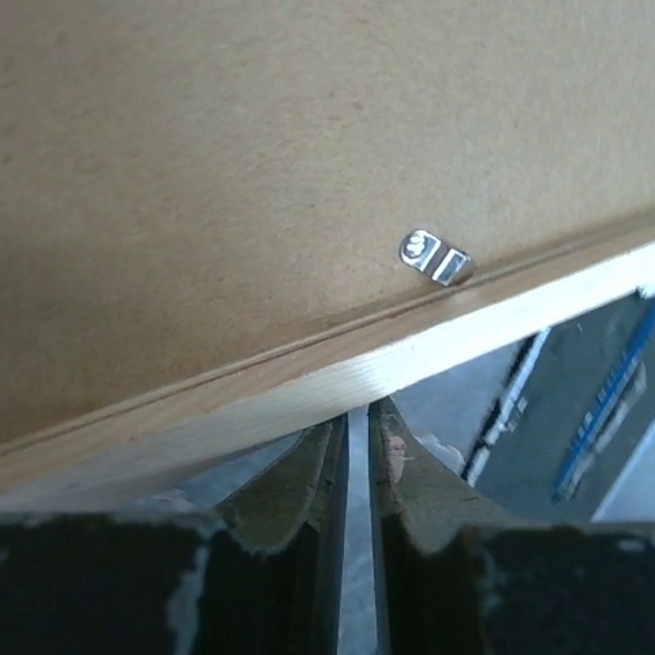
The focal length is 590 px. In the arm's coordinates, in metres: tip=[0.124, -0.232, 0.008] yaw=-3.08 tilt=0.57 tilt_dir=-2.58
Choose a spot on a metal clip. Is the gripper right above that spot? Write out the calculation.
Metal clip: at (437, 258)
Where the gripper would land: (355, 403)
Gap right in the picture ≈ 0.021 m
Gap up in the picture ≈ 0.037 m
Picture right, in the arm's axes = (cos(yaw), sin(yaw)) = (cos(-3.08), sin(-3.08)) = (-0.998, -0.062)
Picture up, in the arm's axes = (-sin(yaw), cos(yaw)) = (0.062, -0.998)
Move = gap right × picture right + gap up × picture up = 0.021 × (-0.998, -0.062) + 0.037 × (0.062, -0.998) = (-0.019, -0.038) m
New position = tip + move = (0.124, -0.232) + (-0.019, -0.038) = (0.105, -0.270) m
Length of the move = √((-0.019)² + (-0.038)²) = 0.042 m
Lined up (within 0.02 m)? 0.042 ≥ 0.02, so no
